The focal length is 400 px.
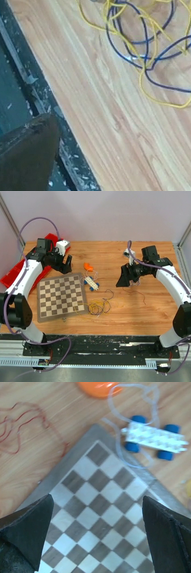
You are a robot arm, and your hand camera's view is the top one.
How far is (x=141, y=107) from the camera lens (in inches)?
14.91

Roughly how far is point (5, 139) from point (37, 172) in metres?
0.018

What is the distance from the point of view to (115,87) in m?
0.398

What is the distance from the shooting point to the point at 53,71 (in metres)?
0.453

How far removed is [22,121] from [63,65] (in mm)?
91

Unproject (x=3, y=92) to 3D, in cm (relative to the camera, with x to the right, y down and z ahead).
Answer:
(-10.7, -0.5, 50.7)

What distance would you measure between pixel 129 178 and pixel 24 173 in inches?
11.08

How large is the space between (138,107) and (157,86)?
31 millimetres

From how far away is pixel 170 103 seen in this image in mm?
355

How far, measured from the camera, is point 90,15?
0.412 m

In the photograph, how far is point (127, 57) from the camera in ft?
1.264

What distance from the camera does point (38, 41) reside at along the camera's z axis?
0.466 m

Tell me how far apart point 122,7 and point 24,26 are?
0.142m

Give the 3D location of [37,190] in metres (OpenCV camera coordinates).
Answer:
(-0.018, 0.030, 0.134)

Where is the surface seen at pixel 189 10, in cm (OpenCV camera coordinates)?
(8.2, -7.4, 33.6)

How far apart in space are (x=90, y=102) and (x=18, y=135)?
0.294 m

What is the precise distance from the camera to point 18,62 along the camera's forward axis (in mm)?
498

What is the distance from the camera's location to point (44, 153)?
140 mm
